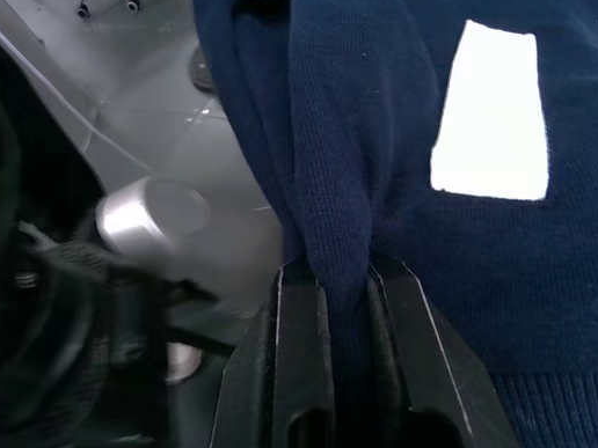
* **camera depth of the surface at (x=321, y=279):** 7.9cm.
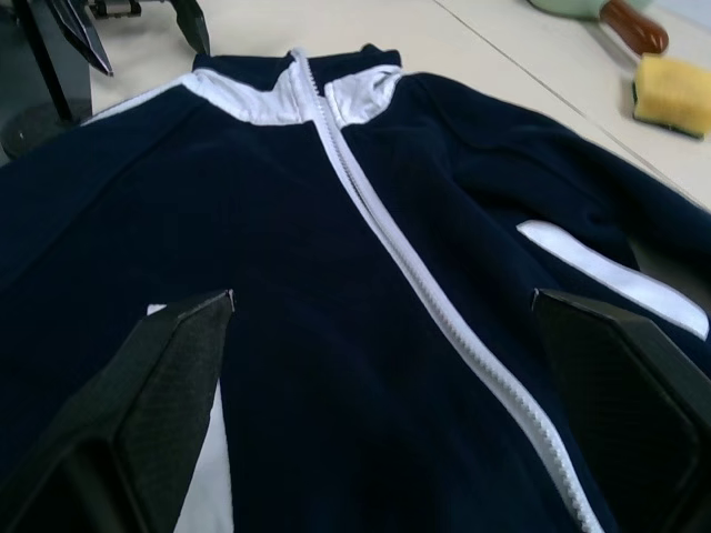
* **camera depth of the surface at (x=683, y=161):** 32.1cm.
